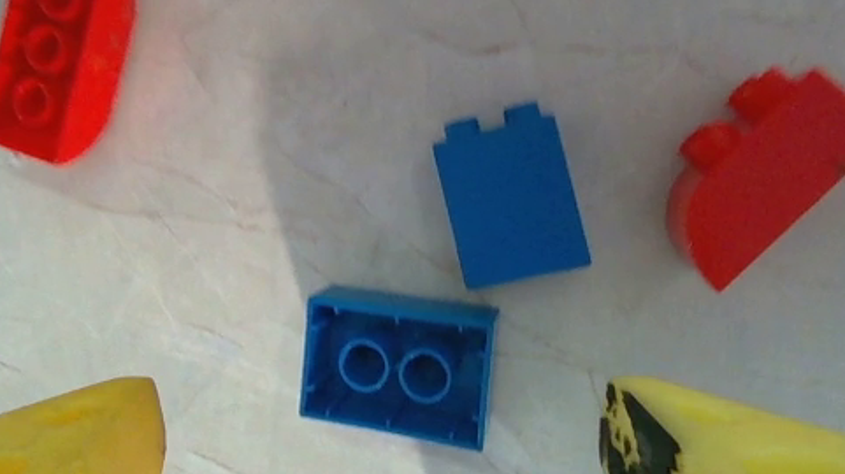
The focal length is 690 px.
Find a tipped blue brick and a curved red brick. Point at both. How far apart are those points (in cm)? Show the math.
Tipped blue brick: pixel (512, 195), depth ≈ 17.3 cm
Curved red brick: pixel (779, 165), depth ≈ 14.3 cm
Offset across the image ≈ 5.0 cm
Depth offset = 17.3 − 14.3 = 3.0 cm
Distance = √(offset across the image² + depth offset²) = √(5.0² + 3.0²) = 5.8 cm
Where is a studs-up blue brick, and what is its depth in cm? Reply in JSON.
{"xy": [401, 367], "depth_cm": 17.3}
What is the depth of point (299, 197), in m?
0.204
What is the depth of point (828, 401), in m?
0.166
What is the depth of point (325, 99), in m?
0.202
